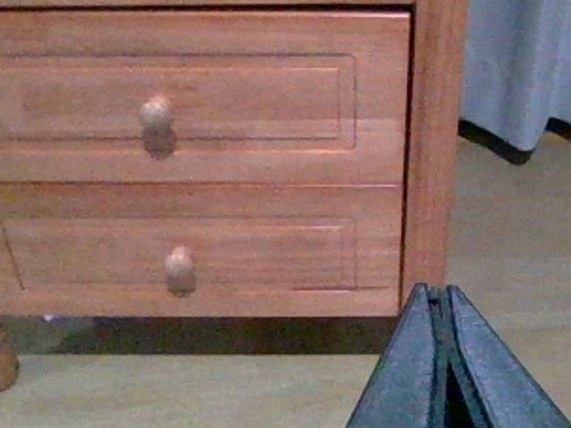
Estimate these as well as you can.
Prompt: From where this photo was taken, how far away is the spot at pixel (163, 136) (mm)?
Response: Looks like 603 mm.

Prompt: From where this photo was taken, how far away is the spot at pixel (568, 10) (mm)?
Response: Looks like 971 mm.

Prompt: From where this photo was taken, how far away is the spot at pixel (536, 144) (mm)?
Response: Looks like 1149 mm.

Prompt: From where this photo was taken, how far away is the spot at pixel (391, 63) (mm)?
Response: Looks like 544 mm.

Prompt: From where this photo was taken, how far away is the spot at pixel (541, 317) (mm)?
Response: Looks like 852 mm.

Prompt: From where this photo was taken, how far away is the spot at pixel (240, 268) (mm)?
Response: Looks like 681 mm.

